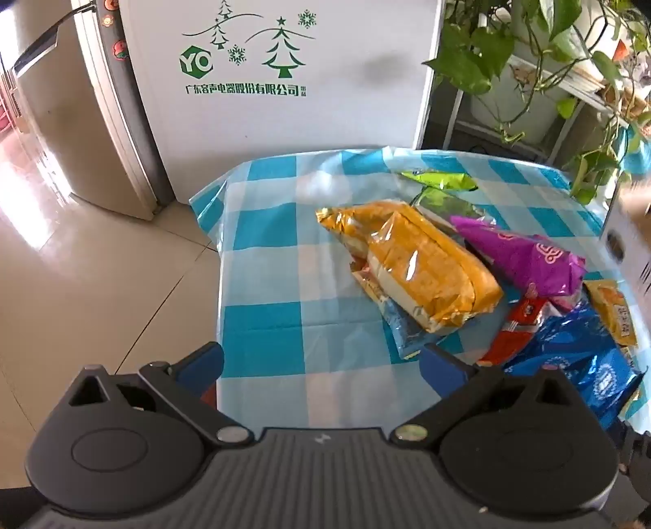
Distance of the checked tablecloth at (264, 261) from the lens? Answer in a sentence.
The checked tablecloth at (264, 261) sits about 246 millimeters away.
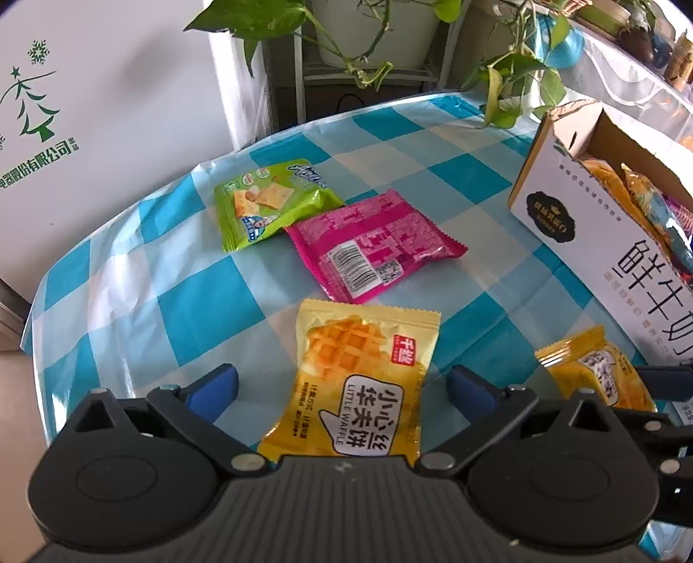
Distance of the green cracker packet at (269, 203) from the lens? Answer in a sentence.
The green cracker packet at (269, 203) sits about 205 millimeters away.
